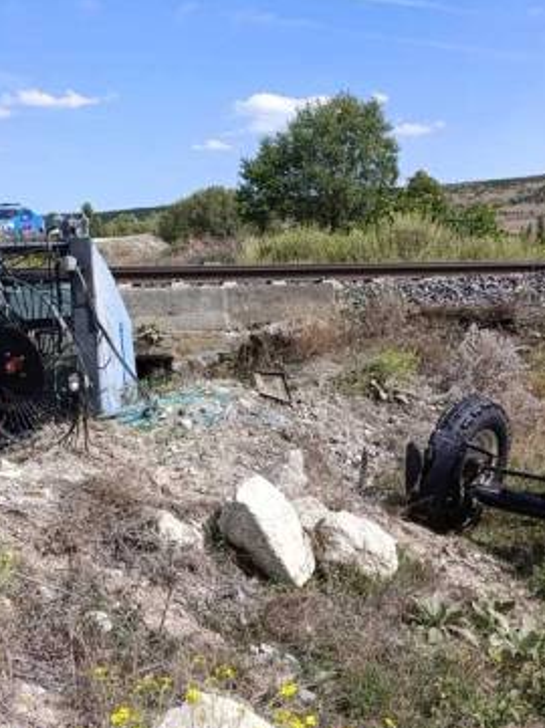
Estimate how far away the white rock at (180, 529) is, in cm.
485.5
